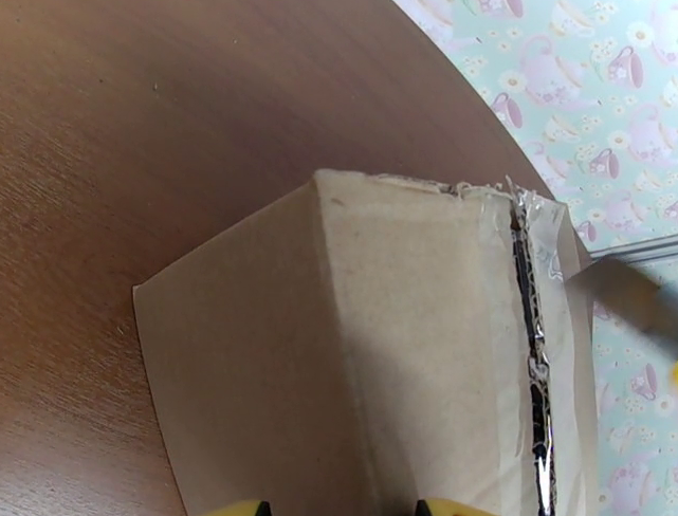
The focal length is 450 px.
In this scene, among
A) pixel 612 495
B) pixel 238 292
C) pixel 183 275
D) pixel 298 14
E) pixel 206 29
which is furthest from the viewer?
pixel 612 495

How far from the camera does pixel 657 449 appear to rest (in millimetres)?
531

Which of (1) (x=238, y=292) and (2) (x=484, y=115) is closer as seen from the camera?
(1) (x=238, y=292)

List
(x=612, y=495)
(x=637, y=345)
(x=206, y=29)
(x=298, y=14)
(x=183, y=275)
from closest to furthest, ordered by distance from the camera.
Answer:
1. (x=183, y=275)
2. (x=206, y=29)
3. (x=298, y=14)
4. (x=612, y=495)
5. (x=637, y=345)

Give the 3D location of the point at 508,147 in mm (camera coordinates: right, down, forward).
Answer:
(220, -148, 543)

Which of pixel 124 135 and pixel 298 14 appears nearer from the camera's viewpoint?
pixel 124 135

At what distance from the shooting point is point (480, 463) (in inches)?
3.93

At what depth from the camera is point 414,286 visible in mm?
95

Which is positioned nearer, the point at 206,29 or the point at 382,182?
the point at 382,182

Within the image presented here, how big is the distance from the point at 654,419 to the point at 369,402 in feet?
2.460

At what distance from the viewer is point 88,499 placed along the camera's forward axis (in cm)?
16.3

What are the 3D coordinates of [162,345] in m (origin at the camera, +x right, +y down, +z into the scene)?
(-0.074, 0.035, 0.173)

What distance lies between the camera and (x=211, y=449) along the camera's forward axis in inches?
5.65

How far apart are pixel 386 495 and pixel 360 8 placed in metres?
0.425

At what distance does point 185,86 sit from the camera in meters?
0.248

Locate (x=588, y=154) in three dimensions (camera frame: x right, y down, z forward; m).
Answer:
(0.381, -0.165, 0.590)

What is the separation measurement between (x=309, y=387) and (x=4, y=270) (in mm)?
168

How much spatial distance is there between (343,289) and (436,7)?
0.503 m

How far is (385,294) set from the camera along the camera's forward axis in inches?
3.58

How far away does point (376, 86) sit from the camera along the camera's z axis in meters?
0.374

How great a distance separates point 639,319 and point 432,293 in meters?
0.059

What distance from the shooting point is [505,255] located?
11.5 cm

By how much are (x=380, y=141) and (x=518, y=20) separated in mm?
277
